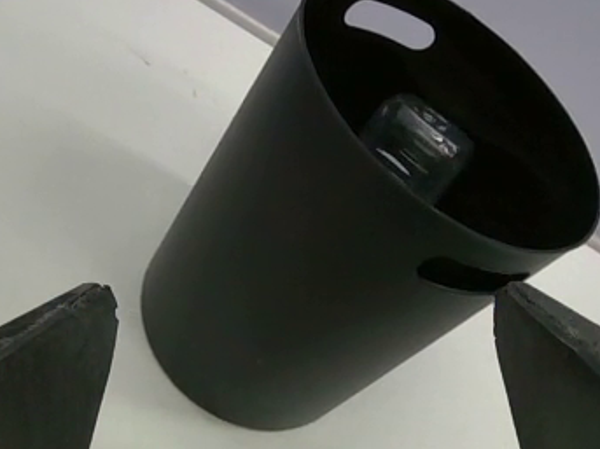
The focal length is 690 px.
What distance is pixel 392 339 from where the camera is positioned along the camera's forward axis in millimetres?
368

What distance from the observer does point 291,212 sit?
331 millimetres

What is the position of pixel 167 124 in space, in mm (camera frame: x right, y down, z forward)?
(-114, -86, 596)

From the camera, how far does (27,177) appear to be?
495 mm

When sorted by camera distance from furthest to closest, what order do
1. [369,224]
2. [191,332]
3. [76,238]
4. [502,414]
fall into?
1. [502,414]
2. [76,238]
3. [191,332]
4. [369,224]

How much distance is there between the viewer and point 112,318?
15.6cm

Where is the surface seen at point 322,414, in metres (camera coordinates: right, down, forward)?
(0.016, 0.135, 0.485)

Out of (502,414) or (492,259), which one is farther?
(502,414)

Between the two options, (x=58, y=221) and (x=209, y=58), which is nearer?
(x=58, y=221)

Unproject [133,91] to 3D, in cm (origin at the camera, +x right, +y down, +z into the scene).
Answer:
(-14.4, -11.6, 60.0)

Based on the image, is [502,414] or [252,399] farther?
[502,414]

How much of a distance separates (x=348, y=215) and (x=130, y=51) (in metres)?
0.40

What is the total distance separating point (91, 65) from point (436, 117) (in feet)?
1.03

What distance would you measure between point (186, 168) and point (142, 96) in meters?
0.08

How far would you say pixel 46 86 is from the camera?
55.5 cm

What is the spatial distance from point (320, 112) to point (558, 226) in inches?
6.39

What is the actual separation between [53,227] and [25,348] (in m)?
0.39

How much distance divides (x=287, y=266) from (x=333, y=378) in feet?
0.31

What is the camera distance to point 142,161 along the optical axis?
557 mm

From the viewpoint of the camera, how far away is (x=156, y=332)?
457 mm

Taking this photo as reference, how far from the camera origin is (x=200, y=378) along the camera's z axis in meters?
0.44

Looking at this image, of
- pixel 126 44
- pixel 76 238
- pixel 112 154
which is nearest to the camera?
pixel 76 238

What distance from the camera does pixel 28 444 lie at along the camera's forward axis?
0.11 metres
